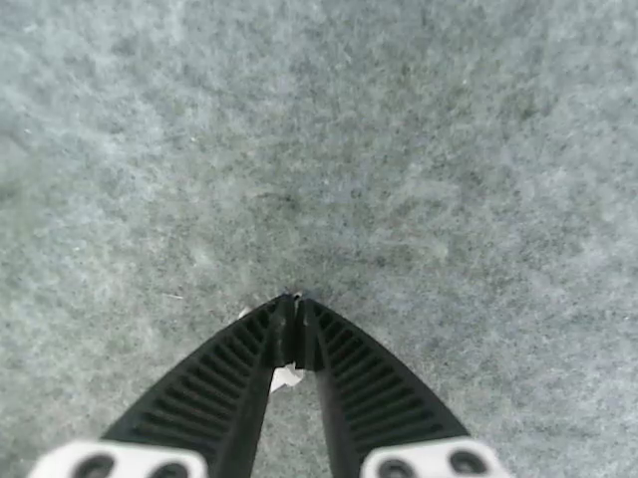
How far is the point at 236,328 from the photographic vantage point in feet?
0.364

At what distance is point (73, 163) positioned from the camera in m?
0.124

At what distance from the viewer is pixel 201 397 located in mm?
89

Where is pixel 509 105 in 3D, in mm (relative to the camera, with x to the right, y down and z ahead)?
(52, -35, 121)

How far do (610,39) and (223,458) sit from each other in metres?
0.135

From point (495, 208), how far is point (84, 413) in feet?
0.449

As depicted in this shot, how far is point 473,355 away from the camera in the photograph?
0.136 meters

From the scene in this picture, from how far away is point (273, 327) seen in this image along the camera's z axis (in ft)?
0.371

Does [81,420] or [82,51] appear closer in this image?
[82,51]

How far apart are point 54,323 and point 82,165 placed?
0.048m

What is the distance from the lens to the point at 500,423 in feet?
0.460

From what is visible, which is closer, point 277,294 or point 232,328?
point 232,328

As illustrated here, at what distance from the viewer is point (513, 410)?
0.139 meters

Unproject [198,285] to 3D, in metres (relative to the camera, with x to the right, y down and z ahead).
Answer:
(-0.034, 0.015, 0.131)

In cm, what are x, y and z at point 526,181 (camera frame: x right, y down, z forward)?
(5.8, -1.5, 12.6)

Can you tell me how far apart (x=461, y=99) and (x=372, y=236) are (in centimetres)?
4.4

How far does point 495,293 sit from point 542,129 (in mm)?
47

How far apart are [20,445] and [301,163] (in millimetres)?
125

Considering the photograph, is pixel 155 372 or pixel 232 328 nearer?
pixel 232 328

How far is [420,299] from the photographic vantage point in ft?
0.433

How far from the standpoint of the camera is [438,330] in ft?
0.440
